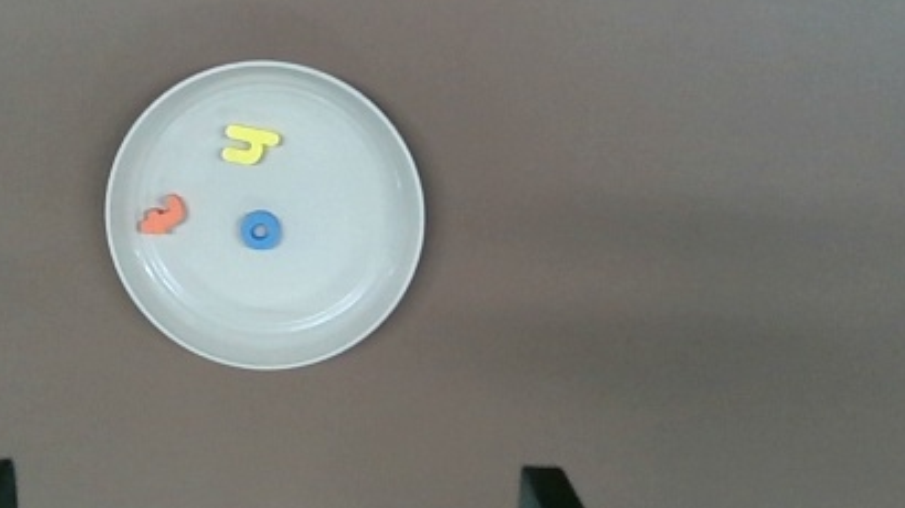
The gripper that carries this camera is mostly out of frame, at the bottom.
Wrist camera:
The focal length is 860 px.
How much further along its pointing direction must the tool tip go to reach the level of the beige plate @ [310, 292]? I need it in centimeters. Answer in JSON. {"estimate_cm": 39.4}
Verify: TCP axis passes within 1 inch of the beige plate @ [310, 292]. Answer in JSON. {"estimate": false}
